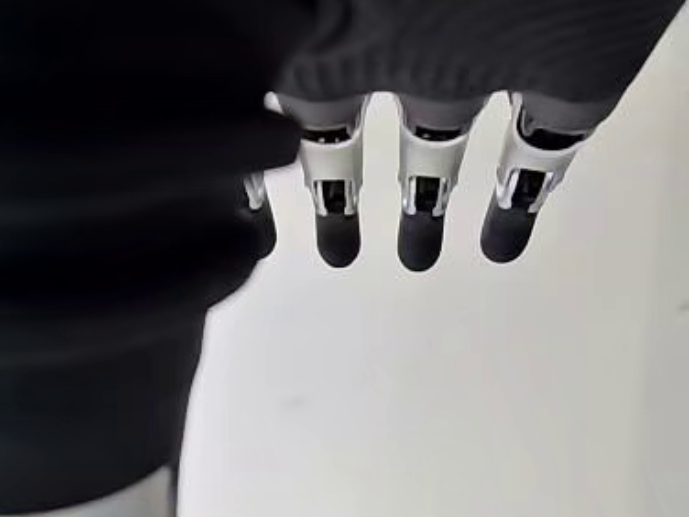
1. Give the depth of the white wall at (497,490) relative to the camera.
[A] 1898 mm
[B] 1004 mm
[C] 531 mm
[C] 531 mm
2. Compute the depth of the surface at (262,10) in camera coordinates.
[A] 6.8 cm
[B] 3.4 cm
[A] 6.8 cm
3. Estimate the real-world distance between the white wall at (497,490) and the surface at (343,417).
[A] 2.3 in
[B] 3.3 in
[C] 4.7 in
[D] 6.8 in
[D] 6.8 in
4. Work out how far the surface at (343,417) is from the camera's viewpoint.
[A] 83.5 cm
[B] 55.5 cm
[B] 55.5 cm
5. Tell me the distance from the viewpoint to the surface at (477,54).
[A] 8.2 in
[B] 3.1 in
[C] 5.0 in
[B] 3.1 in
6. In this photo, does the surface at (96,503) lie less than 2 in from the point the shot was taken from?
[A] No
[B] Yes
[A] No
